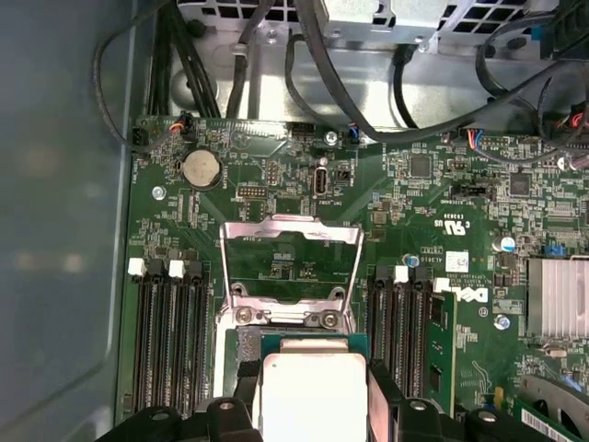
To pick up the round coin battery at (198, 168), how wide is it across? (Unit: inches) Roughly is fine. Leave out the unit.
1
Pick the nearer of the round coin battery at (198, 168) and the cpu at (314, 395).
cpu
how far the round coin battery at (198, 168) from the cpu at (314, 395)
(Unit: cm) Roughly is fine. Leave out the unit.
13
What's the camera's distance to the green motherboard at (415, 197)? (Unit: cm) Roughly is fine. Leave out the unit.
21
